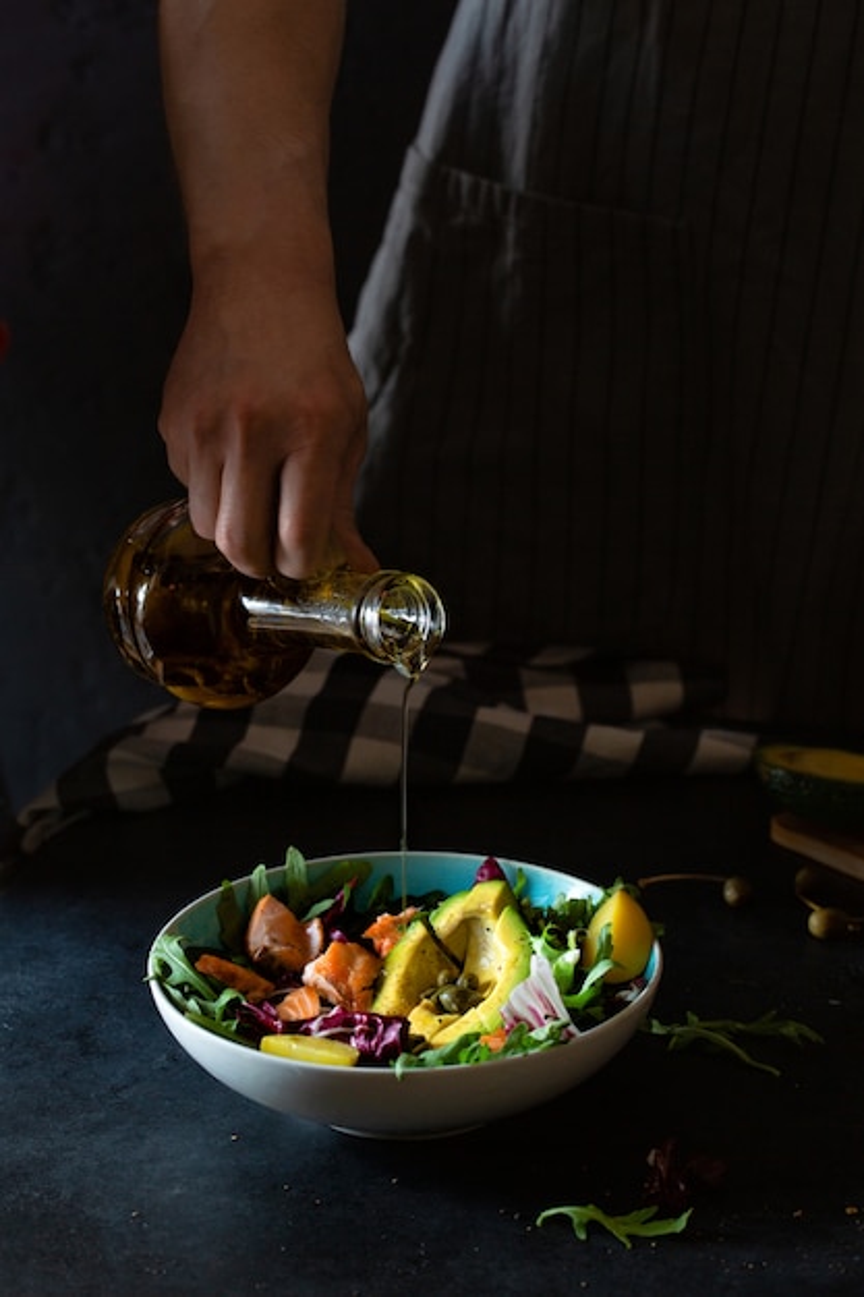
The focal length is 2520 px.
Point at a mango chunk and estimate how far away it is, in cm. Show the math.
Pixel: (311, 1049)
Opposite edges: (262, 1043), (359, 1055)
Apparent size = √((359 − 262)² + (1055 − 1043)²) = 98 px
Physical size ≈ 3.7 cm
Depth = focal length × physical size / apparent size = 2520 × 3.7 / 98 = 95.1 cm
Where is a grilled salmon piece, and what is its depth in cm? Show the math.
Pixel: (282, 937)
Opposite edges: (249, 918), (313, 958)
Apparent size = √((313 − 249)² + (958 − 918)²) = 75 px
Physical size ≈ 3.2 cm
Depth = focal length × physical size / apparent size = 2520 × 3.2 / 75 = 107.5 cm
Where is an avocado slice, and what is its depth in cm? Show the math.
Pixel: (452, 954)
Opposite edges: (405, 1016), (514, 898)
Apparent size = √((514 − 405)² + (1016 − 898)²) = 161 px
Physical size ≈ 6.6 cm
Depth = focal length × physical size / apparent size = 2520 × 6.6 / 161 = 103.3 cm
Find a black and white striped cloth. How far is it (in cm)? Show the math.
Pixel: (442, 732)
Opposite edges: (25, 806), (715, 695)
Apparent size = √((715 − 25)² + (806 − 695)²) = 699 px
Physical size ≈ 39.3 cm
Depth = focal length × physical size / apparent size = 2520 × 39.3 / 699 = 141.7 cm
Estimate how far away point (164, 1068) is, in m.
1.040
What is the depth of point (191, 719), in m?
1.417
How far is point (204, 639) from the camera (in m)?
1.121
